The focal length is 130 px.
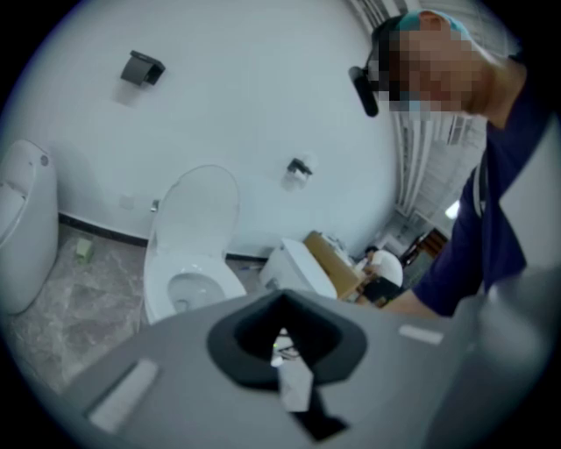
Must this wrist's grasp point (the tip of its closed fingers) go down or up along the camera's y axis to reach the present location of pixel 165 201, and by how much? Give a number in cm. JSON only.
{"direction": "up", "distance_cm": 14.1}

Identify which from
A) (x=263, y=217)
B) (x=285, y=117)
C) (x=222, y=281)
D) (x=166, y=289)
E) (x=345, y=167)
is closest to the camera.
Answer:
(x=166, y=289)

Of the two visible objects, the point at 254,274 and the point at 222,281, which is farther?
the point at 254,274

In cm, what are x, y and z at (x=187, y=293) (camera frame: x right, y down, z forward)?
(-48.7, 36.0, 56.0)

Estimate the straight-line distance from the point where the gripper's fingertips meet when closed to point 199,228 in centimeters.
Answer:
56.7

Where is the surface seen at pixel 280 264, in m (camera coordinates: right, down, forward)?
(-0.005, 0.345, 1.110)

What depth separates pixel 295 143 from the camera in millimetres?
840

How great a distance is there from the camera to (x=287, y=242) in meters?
1.18

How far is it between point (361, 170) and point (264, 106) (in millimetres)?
1327

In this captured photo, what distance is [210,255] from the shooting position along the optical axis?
61.3 cm

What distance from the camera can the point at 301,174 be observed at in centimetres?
92.4

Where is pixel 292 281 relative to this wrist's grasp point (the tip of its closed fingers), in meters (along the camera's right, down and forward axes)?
(0.083, 0.395, 0.869)

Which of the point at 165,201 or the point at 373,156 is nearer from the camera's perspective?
the point at 165,201

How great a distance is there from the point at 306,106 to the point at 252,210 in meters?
0.84

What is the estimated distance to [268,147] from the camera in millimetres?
779

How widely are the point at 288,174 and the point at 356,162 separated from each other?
2.856 ft

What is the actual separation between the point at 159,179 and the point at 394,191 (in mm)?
3804

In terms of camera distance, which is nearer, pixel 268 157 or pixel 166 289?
pixel 166 289

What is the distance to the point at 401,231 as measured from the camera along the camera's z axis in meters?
3.68

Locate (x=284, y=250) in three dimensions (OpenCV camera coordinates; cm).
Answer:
(3.3, 22.1, 111.0)

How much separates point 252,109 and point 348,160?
103.1 centimetres

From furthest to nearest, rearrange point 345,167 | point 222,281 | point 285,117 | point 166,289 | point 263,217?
point 345,167
point 263,217
point 285,117
point 222,281
point 166,289

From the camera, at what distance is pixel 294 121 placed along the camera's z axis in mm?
737

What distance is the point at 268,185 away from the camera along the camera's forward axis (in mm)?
952

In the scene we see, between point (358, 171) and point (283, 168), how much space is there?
1035 millimetres

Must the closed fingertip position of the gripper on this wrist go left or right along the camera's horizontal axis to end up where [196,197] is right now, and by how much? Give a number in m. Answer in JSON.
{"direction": "left", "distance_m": 0.347}

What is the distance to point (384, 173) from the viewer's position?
1.72 meters
